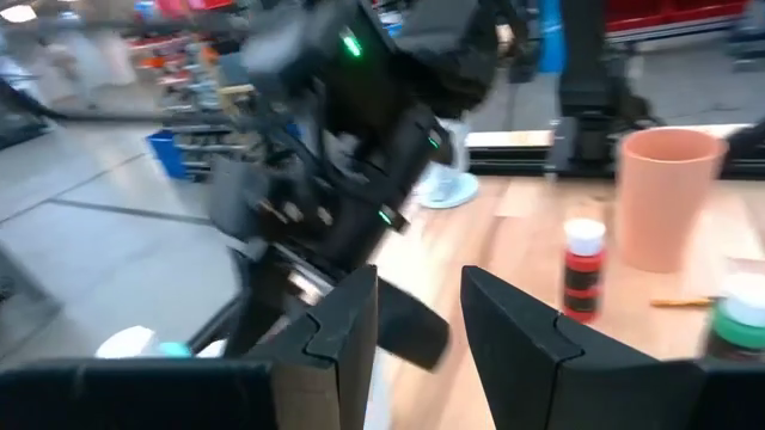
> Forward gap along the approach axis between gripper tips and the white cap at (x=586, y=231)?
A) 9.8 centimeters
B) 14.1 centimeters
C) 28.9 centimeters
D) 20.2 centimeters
D
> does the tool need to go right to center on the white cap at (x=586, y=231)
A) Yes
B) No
A
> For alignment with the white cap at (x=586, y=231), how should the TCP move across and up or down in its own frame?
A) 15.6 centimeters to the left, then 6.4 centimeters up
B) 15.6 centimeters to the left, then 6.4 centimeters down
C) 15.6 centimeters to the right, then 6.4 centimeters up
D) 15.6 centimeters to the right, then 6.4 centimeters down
D
